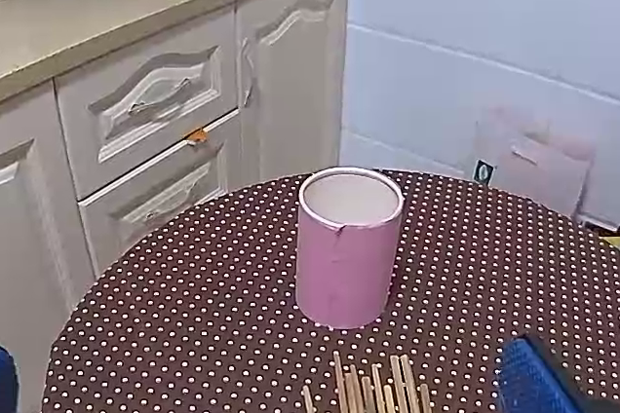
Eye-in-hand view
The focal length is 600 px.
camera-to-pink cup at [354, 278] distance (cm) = 44
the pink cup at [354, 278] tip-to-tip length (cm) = 13
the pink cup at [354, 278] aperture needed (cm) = 7
